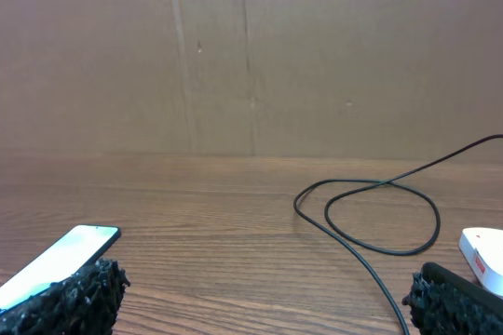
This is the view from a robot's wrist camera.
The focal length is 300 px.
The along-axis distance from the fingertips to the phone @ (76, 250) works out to 231 mm.
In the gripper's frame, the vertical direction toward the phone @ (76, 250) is down.
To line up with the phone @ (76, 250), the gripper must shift left.
